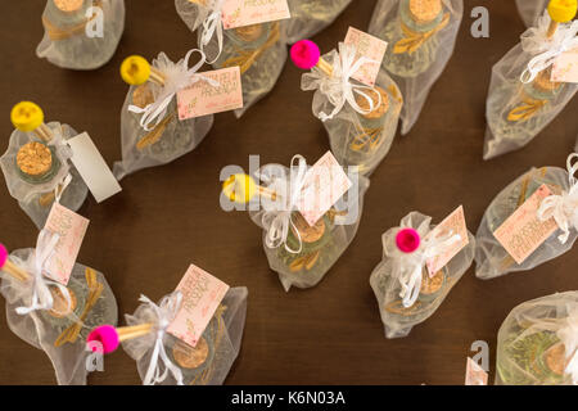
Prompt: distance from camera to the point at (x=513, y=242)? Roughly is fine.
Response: 0.67 meters

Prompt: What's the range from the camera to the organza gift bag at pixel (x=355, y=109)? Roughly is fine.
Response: 0.68 meters

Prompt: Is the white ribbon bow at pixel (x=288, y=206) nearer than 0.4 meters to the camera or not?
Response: No

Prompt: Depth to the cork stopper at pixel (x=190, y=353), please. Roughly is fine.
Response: 0.65 meters

